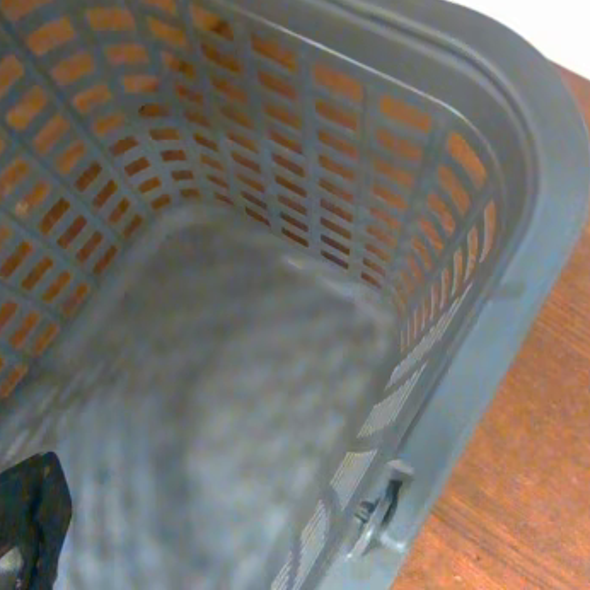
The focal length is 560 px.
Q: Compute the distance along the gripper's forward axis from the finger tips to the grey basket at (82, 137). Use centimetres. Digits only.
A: 27.5
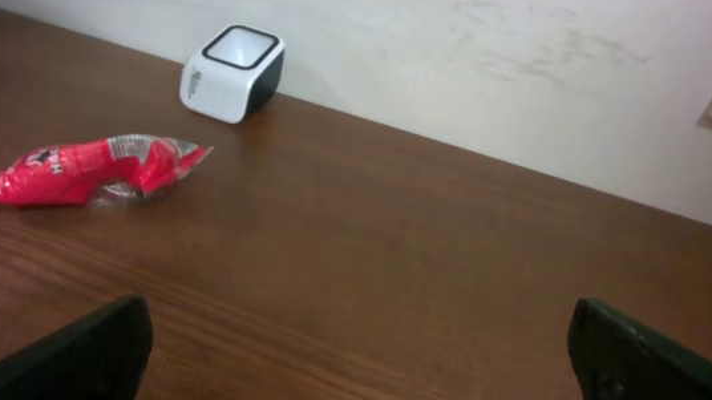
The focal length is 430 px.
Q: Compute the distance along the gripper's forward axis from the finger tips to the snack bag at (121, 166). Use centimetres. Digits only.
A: 22.8
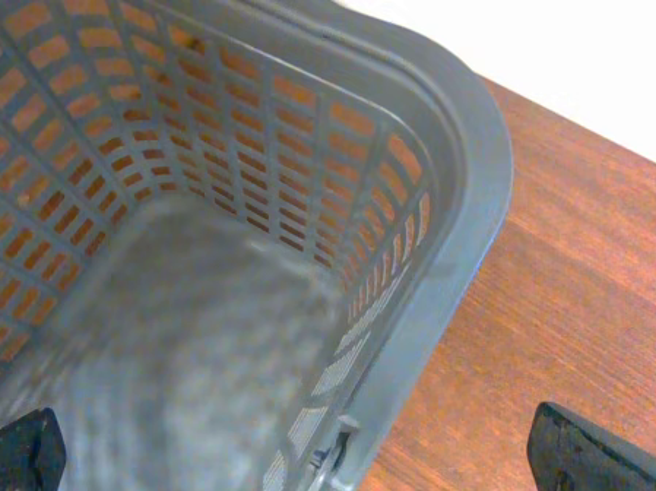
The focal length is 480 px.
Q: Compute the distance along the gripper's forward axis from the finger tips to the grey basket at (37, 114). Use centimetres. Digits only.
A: 27.8
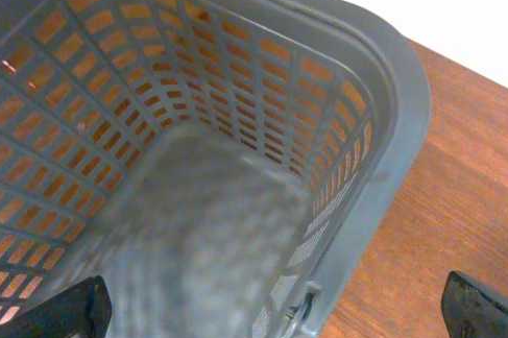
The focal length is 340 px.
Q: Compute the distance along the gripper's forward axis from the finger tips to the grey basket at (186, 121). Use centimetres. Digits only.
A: 36.0
